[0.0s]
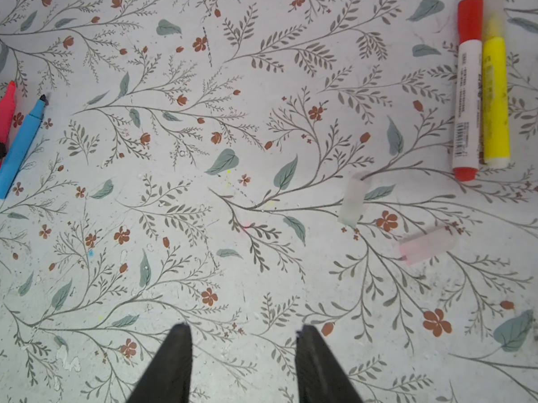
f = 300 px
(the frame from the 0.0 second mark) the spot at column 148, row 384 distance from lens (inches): 2.8
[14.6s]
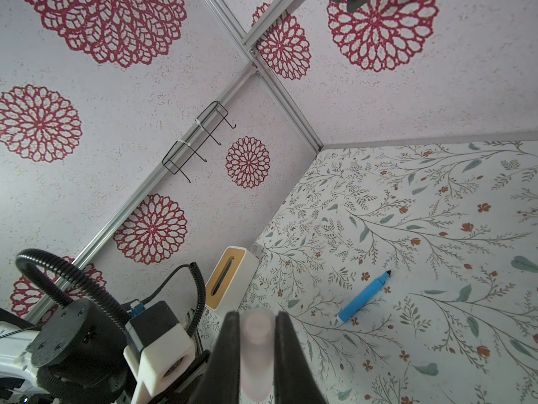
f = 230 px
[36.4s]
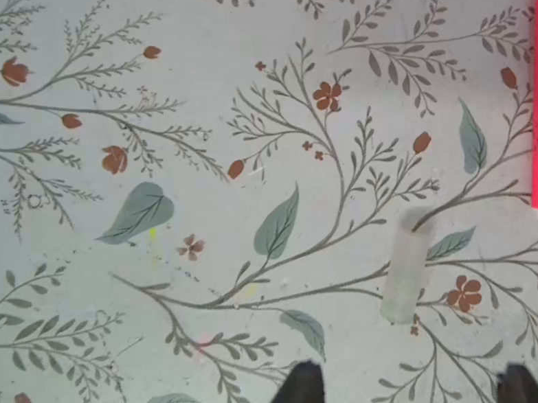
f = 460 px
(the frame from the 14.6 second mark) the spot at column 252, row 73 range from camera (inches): 28.4
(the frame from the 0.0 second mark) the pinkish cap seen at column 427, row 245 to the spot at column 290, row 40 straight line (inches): 8.2
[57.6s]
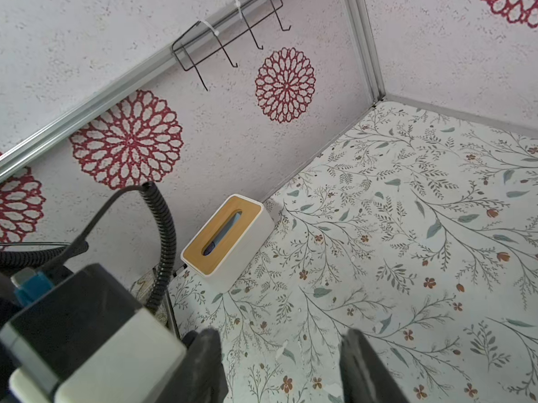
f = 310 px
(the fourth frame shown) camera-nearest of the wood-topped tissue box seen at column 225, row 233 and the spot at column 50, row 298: spot at column 50, row 298
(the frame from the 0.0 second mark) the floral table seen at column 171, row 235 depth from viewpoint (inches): 11.1
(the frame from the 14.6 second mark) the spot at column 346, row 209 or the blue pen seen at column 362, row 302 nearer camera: blue pen seen at column 362, row 302
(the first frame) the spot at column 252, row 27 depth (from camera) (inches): 11.5
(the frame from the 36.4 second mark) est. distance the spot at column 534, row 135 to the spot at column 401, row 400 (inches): 5.1
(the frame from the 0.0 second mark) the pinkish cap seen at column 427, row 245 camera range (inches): 9.6
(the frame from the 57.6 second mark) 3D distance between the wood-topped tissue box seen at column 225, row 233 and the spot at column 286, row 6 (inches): 19.1
